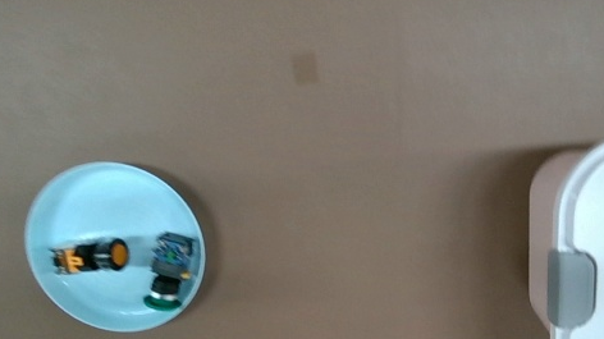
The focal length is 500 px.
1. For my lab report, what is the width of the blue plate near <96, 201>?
0.190 meters
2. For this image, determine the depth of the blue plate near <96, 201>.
0.528 meters
